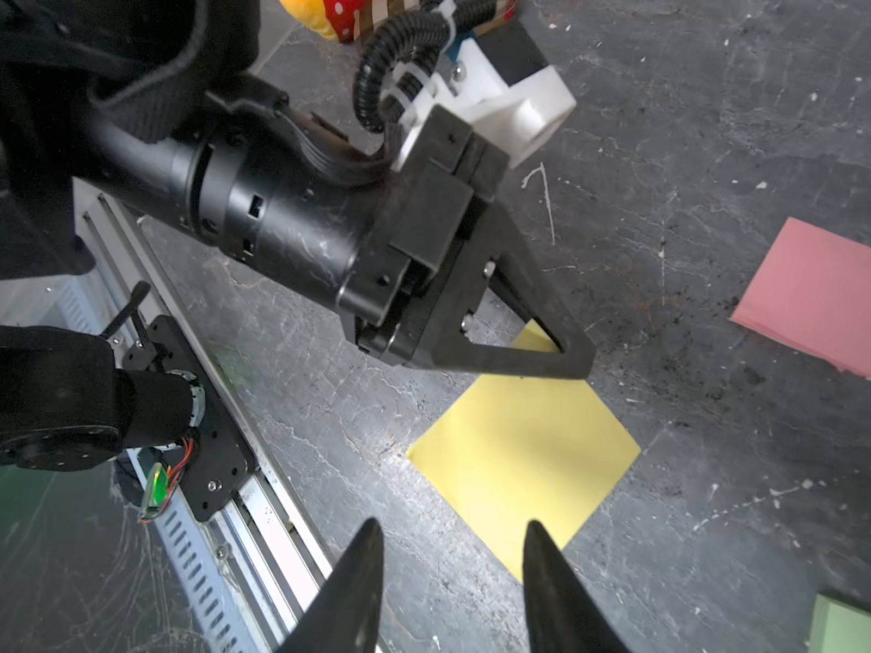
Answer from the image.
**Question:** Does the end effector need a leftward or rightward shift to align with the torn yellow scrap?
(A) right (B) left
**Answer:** (A) right

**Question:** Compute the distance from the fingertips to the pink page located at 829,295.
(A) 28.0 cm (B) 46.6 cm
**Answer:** (A) 28.0 cm

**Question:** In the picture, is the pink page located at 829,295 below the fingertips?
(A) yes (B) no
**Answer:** (B) no

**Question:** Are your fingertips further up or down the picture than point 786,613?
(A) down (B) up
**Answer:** (B) up

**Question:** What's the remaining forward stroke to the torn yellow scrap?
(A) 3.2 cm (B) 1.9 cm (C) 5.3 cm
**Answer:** (C) 5.3 cm

